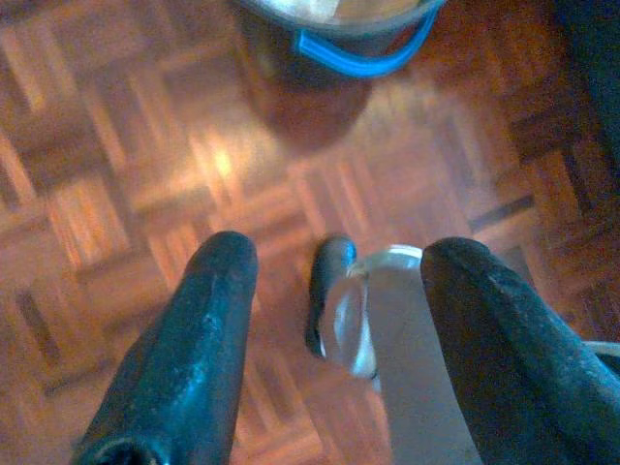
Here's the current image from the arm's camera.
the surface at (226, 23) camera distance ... 603 millimetres.
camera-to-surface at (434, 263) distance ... 96 millimetres.
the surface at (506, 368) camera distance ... 64 millimetres.
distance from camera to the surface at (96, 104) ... 605 millimetres.
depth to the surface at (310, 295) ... 637 millimetres.
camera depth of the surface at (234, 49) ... 608 millimetres.
